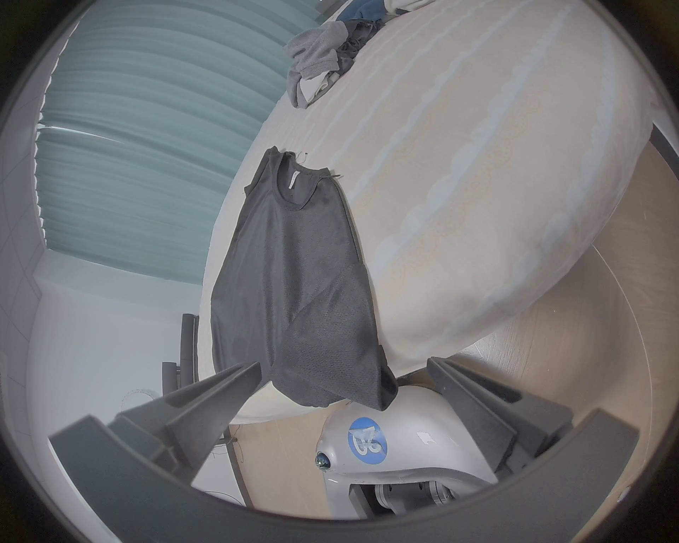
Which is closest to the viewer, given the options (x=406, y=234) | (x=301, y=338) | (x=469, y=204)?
(x=469, y=204)

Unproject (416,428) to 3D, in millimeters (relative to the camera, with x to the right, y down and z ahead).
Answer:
(122, 249, 220)

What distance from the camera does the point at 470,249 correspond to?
0.096 metres

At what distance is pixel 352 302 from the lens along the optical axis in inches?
5.59

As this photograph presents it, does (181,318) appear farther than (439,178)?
Yes

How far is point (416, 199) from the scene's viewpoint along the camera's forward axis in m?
0.124

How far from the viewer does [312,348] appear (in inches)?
6.06

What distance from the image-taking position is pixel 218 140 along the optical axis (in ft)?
3.687

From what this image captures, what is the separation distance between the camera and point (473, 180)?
0.313 ft

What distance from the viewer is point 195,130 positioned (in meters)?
0.978

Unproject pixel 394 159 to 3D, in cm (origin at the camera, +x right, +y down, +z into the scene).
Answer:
(5.0, -10.0, 14.5)

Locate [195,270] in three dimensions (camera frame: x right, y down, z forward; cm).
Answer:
(-188.8, -1.5, 203.3)

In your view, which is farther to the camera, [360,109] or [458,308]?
[360,109]

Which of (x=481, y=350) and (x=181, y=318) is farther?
(x=181, y=318)

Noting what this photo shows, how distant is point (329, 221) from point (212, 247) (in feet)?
4.098

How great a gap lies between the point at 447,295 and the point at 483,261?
3.0 cm

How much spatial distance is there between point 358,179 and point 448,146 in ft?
0.297

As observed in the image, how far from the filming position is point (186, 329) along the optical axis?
1.791m

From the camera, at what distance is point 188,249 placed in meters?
1.774

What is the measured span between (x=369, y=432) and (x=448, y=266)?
33.5cm

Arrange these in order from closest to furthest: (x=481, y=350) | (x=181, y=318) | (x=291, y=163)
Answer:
1. (x=291, y=163)
2. (x=481, y=350)
3. (x=181, y=318)

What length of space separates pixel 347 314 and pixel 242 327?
10.29 inches

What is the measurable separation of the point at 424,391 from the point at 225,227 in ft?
3.046
